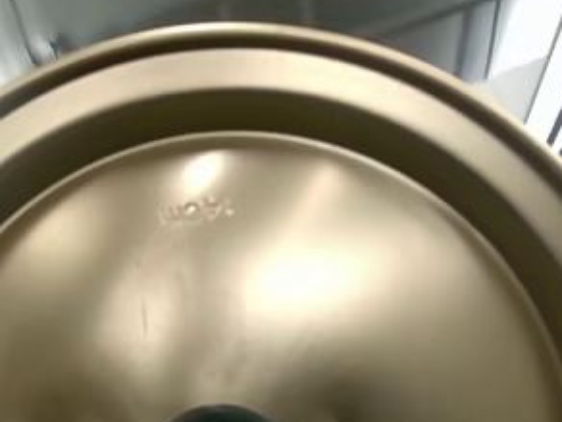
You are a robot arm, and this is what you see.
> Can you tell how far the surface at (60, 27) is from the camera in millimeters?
From the viewpoint of this photo, the surface at (60, 27) is 2092 mm away.
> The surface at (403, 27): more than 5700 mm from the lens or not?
No
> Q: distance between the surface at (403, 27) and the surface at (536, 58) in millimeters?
The vector from the surface at (403, 27) to the surface at (536, 58) has a length of 639 mm.
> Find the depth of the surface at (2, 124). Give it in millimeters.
The surface at (2, 124) sits 160 mm from the camera.
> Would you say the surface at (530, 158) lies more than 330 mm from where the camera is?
No
